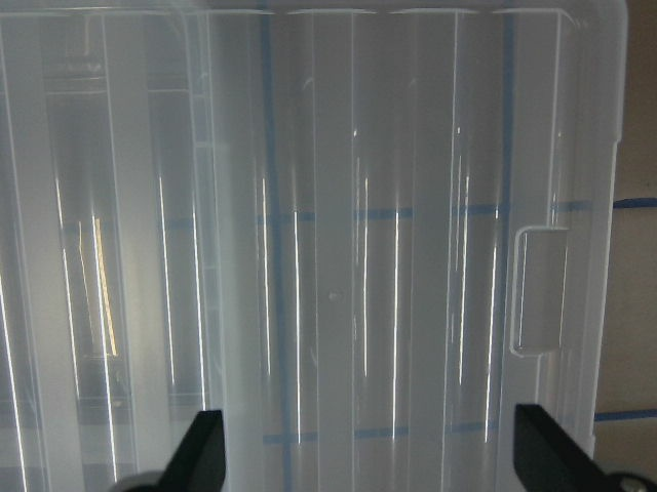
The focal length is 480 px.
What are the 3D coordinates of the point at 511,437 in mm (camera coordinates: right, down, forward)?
(200, 212, 528)

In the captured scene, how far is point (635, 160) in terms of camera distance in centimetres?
48.7

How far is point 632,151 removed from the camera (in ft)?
1.593

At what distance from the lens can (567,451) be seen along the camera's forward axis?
119mm

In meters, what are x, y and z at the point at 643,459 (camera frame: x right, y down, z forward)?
(0.357, 0.245, 0.541)

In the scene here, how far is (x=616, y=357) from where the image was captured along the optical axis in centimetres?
52.0

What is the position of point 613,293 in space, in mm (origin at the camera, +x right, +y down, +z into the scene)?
(302, 51, 509)

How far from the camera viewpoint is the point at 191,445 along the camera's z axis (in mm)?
125

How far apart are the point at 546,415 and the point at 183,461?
0.098 metres

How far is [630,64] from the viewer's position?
472 mm

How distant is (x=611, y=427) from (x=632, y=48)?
40.6 centimetres

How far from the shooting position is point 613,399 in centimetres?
52.8

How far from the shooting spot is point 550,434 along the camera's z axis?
0.422 feet

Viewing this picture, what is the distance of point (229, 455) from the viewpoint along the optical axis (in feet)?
1.667
